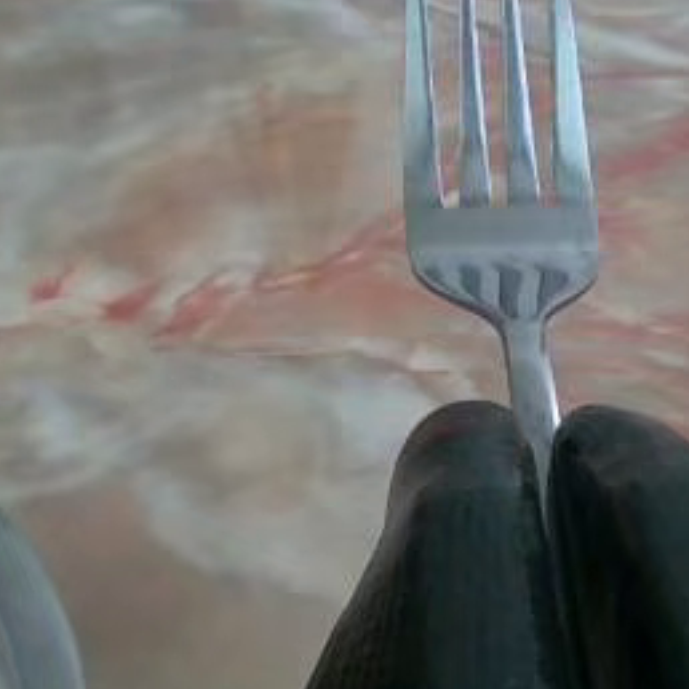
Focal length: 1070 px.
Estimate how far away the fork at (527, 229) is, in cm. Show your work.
Physical size ≈ 2.3 cm
Opposite edges: (409, 236), (595, 225)
Apparent size = sqrt((595 - 409)^2 + (236 - 225)^2) = 186 px
Depth = focal length * physical size / apparent size = 1070 * 2.3 / 186 = 13.2 cm
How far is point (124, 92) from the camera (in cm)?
38.1
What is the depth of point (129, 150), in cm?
34.5
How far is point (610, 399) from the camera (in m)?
0.25
